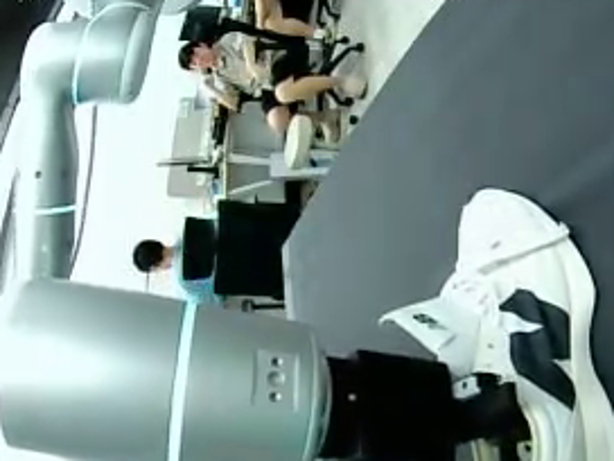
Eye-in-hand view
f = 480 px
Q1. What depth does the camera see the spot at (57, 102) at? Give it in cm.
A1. ~57.1 centimetres

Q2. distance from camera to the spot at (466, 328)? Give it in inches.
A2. ~13.6 inches

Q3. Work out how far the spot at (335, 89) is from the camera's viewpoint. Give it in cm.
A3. ~312.2 centimetres

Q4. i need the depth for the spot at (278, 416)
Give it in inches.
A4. ~8.7 inches

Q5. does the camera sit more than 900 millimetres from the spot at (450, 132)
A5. no

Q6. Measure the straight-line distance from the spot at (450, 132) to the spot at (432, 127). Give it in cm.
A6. ~4.8 centimetres

